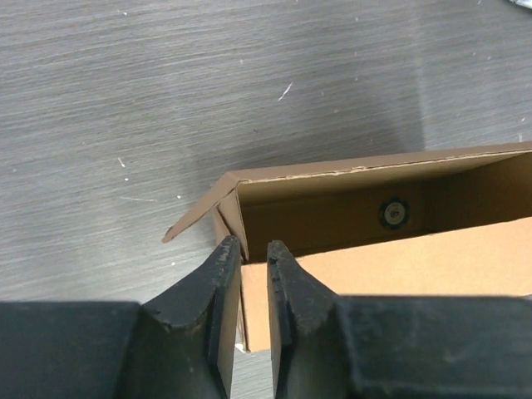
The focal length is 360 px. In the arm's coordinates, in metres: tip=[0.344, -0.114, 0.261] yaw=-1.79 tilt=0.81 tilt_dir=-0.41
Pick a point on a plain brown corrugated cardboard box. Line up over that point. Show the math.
Plain brown corrugated cardboard box: at (489, 238)
Where the gripper would land: (211, 199)
Offset right in the image ≈ 0.175 m
Offset up in the image ≈ -0.016 m
Image right, in the arm's axes = (cos(yaw), sin(yaw)) = (cos(-1.79), sin(-1.79)) = (-0.217, -0.976)
Image up, in the arm's axes = (-sin(yaw), cos(yaw)) = (0.976, -0.217)
Move = offset right · image right + offset up · image up = 0.175 · (-0.217, -0.976) + (-0.016) · (0.976, -0.217) = (-0.054, -0.167) m
Target = tip + move = (0.344, -0.114) + (-0.054, -0.167) = (0.290, -0.281) m
Length of the move = √((-0.054)² + (-0.167)²) = 0.176 m
Already lined up (within 0.02 m)? 0.176 ≥ 0.02, so no
